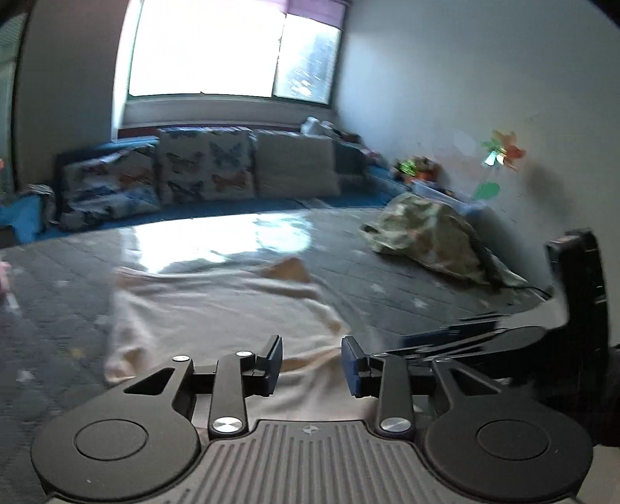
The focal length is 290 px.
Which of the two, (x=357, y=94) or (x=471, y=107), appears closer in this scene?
(x=471, y=107)

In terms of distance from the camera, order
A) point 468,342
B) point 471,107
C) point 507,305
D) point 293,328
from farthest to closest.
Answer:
point 471,107 → point 507,305 → point 293,328 → point 468,342

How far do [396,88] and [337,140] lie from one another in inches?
28.83

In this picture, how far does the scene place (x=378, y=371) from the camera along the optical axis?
100mm

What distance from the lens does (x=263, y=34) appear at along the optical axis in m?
2.062

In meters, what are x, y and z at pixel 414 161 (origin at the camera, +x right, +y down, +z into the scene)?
(0.741, -0.827, 1.933)

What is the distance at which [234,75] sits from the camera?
7.185ft

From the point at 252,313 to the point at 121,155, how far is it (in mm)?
1616

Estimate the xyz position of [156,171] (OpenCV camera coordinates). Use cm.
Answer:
(-95.3, -61.6, 148.9)

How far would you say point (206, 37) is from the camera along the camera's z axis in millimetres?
1844

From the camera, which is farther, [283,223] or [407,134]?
[407,134]

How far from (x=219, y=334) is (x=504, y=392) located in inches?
11.86

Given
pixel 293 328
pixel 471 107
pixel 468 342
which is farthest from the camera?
pixel 471 107

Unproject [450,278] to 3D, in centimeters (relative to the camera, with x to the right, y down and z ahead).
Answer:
(27.1, 0.9, 53.0)

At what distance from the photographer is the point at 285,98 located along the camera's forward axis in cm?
253.0

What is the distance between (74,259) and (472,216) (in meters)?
1.843

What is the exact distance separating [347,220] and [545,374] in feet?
1.956

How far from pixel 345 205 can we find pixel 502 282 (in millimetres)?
1485

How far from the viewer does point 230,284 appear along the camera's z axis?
400mm

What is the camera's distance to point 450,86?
160.5cm

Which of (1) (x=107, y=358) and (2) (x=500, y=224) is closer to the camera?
(1) (x=107, y=358)

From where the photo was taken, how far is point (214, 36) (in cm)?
186.6

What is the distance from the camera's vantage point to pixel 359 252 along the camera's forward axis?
0.555m
